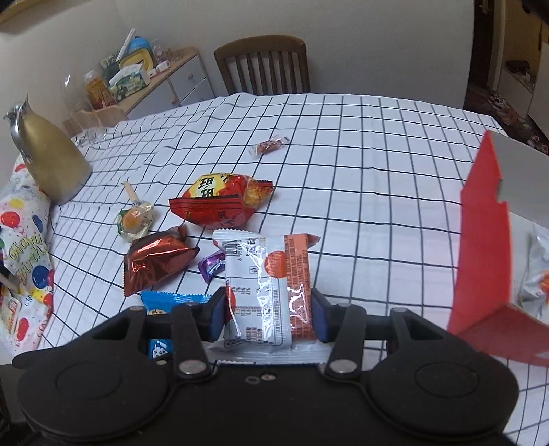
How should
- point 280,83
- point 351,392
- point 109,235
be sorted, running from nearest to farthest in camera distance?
1. point 351,392
2. point 109,235
3. point 280,83

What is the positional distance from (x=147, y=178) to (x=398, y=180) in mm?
408

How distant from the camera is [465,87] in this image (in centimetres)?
77.1

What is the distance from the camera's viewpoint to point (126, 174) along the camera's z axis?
1.499 feet

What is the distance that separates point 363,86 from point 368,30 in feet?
0.915

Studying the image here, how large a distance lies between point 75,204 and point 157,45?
885mm

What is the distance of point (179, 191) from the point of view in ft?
1.242

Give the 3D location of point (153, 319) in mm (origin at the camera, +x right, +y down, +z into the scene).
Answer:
(-43, 32, 84)

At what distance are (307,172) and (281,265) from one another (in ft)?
0.762

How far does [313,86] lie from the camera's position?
1028mm

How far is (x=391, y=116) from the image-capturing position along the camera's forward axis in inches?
15.22

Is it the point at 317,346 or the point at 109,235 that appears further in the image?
the point at 109,235

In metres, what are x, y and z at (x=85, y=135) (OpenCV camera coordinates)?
(-0.578, -0.310, 0.605)

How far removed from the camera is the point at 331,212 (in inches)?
11.65

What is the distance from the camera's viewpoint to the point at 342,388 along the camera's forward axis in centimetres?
4.9

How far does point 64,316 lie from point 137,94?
77.9 centimetres

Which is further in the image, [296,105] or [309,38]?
[309,38]

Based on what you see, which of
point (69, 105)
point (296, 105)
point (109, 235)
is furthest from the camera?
point (69, 105)

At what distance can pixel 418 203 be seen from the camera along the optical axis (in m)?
0.276

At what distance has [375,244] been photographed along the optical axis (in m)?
0.260

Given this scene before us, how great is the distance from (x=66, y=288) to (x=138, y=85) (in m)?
0.776

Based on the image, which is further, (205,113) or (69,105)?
(69,105)

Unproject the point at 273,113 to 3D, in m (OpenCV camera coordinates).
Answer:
(0.008, -0.231, 0.455)
